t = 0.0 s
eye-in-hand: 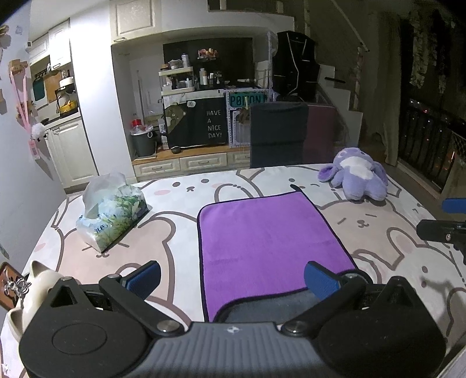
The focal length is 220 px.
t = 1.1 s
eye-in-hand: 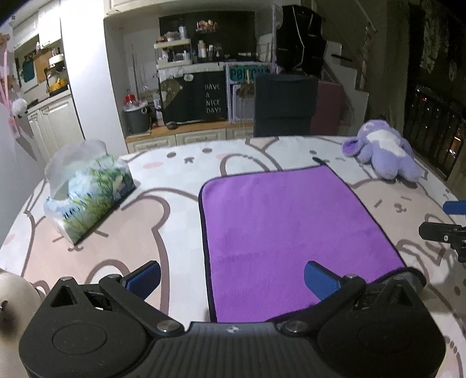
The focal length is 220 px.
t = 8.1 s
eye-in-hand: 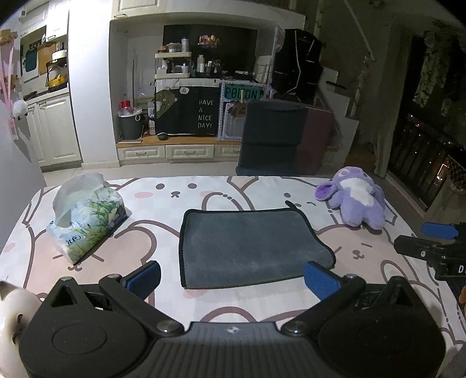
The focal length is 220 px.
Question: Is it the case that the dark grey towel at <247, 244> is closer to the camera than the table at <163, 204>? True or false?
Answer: True.

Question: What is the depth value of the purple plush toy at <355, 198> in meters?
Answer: 0.51 meters.

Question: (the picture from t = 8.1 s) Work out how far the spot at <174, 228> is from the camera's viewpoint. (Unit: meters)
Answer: 0.45 meters.

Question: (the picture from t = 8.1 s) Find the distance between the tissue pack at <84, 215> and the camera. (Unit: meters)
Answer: 0.34 meters.

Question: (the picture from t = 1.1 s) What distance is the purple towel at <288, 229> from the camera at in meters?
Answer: 0.31 meters.

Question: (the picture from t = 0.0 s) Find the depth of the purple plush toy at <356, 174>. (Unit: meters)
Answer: 0.53 meters.

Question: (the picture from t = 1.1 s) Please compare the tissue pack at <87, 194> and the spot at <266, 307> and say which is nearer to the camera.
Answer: The spot at <266, 307>.

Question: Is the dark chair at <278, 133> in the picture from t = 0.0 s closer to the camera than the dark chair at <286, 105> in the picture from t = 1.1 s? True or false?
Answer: False.

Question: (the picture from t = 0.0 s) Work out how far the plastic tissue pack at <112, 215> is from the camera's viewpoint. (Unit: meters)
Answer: 0.42 meters.

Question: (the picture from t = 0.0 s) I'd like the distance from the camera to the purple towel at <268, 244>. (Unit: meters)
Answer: 0.43 meters.

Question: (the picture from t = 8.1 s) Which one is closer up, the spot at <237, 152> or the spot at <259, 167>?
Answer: The spot at <259, 167>.

